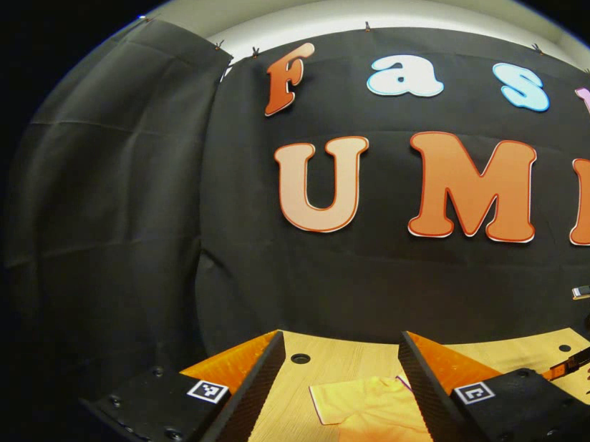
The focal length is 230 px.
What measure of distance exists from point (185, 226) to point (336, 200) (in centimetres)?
51.6

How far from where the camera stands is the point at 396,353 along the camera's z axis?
1.696 ft

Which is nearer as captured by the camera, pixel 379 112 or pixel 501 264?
pixel 501 264

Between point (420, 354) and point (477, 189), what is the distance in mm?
584

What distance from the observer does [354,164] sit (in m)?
0.632

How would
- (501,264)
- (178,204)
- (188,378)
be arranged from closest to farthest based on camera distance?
(188,378), (501,264), (178,204)

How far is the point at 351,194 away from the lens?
2.101 feet

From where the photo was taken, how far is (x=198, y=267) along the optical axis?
30.26 inches

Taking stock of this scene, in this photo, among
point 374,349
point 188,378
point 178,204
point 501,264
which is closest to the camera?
point 188,378

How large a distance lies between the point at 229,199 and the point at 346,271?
0.481 m

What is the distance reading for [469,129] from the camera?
46.7 cm

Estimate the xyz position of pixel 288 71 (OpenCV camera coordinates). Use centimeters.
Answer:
(-6.6, -70.8, 76.4)

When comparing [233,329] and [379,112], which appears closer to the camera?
[379,112]

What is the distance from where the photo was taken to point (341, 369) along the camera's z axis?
477 millimetres

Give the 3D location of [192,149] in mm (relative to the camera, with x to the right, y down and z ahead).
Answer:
(-388, -301, 754)

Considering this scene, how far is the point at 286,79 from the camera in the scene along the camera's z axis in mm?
767

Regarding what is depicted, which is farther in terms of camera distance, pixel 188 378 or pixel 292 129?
pixel 292 129

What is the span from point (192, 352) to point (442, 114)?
1.241m

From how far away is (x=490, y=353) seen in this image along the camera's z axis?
37.3cm

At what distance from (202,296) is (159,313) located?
0.624 feet

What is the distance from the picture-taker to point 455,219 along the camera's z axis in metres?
0.498

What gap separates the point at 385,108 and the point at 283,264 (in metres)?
0.653

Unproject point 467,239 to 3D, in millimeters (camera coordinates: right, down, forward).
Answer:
(458, 48, 484)
